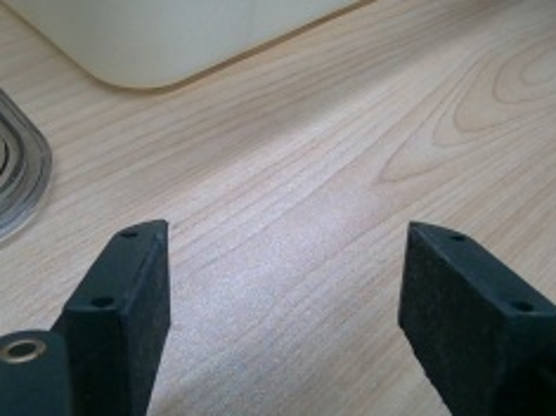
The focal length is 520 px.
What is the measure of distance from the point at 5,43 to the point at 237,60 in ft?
0.293

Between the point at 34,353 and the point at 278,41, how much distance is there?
0.184 m

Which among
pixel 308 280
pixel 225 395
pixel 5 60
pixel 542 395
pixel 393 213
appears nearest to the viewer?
pixel 542 395

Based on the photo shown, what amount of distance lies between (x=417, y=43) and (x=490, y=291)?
184mm

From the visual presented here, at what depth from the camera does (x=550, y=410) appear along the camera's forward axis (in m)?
0.069

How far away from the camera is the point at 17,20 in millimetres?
204

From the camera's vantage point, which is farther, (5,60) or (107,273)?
(5,60)

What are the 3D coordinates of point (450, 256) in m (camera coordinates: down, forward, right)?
(0.008, 0.085, 0.028)

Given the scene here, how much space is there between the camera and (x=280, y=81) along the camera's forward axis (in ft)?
0.658

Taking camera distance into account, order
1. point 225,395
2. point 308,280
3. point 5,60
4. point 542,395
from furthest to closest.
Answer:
point 5,60 > point 308,280 > point 225,395 > point 542,395

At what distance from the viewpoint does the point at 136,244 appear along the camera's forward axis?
0.087m

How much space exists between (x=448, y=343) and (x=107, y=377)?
5.3 centimetres

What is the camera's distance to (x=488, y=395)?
0.237ft

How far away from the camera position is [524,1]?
0.278 metres

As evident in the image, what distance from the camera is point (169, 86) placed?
0.619 ft

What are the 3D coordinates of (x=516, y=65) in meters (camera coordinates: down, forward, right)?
(-0.062, 0.233, 0.103)

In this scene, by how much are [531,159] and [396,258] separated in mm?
75

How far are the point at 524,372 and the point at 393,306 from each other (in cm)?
6.8

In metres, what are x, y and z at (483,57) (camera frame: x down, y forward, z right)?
(-0.065, 0.234, 0.089)

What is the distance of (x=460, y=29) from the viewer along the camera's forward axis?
0.249 meters

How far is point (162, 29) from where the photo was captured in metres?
0.165

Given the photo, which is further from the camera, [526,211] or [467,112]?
[467,112]

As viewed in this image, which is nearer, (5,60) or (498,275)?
(498,275)
